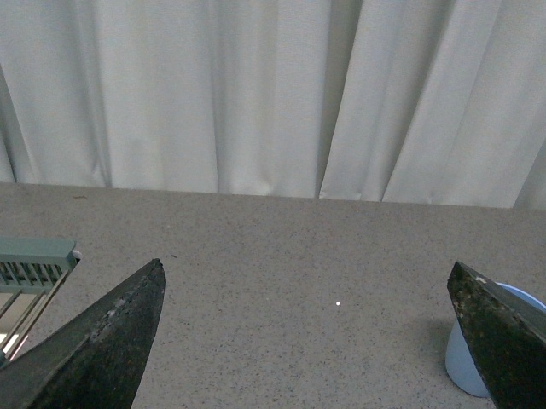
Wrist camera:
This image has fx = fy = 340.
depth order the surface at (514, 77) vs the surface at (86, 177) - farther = The surface at (86, 177)
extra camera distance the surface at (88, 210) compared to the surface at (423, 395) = 24 cm
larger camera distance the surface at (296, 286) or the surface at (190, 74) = The surface at (190, 74)
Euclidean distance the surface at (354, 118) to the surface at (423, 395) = 41 cm
